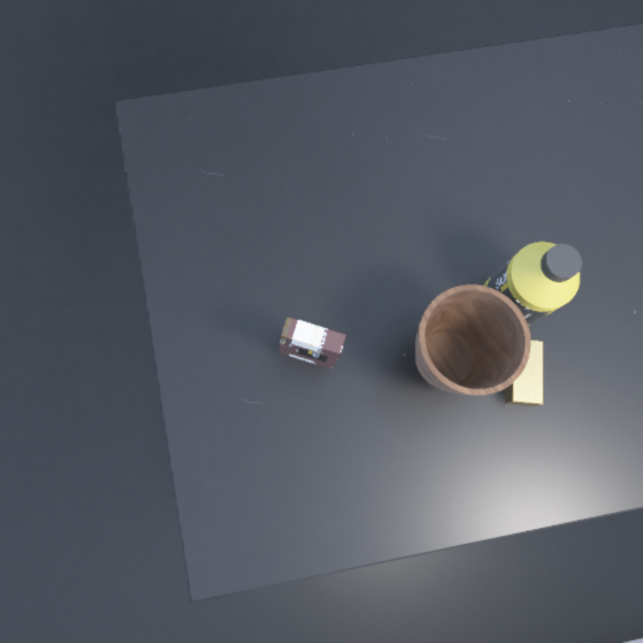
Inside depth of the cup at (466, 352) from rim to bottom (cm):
9.1 centimetres
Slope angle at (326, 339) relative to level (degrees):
1 degree
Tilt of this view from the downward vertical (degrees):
14 degrees
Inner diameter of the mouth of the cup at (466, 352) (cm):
8.6 centimetres
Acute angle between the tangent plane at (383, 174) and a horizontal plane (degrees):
0 degrees
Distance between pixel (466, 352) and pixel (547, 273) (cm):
13.0 centimetres
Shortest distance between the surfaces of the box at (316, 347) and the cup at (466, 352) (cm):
6.2 centimetres
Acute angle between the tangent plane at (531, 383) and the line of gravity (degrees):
90 degrees
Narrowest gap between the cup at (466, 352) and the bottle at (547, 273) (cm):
1.3 centimetres
